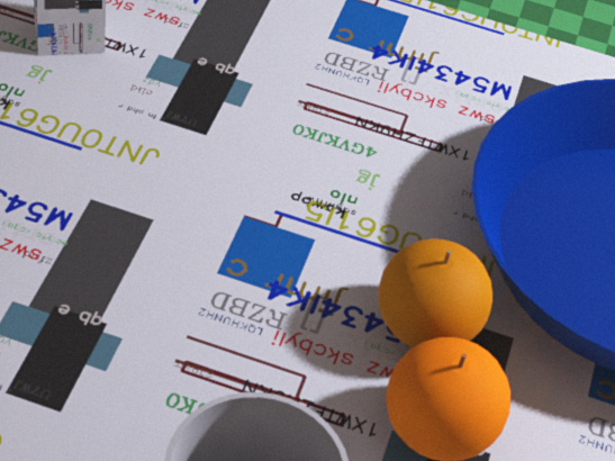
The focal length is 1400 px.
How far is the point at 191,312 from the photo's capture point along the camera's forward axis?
837 millimetres

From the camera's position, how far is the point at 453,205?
921mm

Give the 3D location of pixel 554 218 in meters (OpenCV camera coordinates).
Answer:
(0.162, -0.008, 0.919)

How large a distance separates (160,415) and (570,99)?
1.180ft

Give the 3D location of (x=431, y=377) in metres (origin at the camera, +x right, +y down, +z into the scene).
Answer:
(0.066, 0.079, 0.754)

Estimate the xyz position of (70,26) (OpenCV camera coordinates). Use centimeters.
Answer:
(-16.0, -13.8, 94.7)

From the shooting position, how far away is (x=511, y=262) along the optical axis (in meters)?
0.889

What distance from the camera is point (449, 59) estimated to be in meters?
1.013

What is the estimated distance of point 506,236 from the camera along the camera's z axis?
0.903 m

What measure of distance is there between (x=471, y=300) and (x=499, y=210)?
0.415 feet

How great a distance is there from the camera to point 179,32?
995mm

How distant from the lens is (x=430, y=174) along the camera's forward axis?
0.936m

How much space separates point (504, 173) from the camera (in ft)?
3.017

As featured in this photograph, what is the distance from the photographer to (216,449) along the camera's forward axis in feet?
2.384
